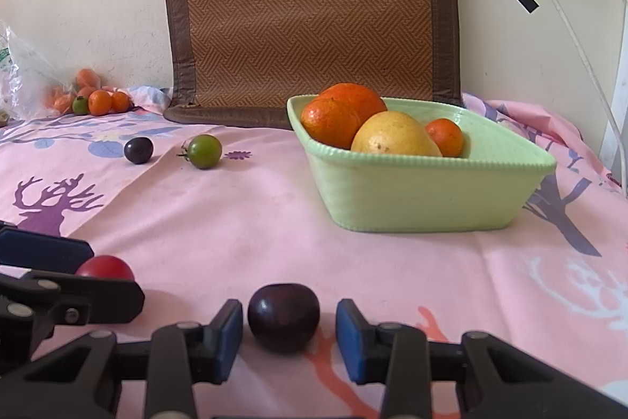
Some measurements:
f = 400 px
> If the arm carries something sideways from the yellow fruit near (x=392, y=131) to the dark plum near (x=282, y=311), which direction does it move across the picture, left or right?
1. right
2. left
2
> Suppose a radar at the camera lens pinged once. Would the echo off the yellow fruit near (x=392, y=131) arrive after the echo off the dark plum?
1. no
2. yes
2
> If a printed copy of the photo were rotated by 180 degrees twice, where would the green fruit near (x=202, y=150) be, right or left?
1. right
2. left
2
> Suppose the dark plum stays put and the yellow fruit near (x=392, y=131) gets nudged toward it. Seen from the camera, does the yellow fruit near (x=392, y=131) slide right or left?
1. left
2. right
1
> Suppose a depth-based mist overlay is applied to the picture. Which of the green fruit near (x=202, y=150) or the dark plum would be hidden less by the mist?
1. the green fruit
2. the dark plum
2
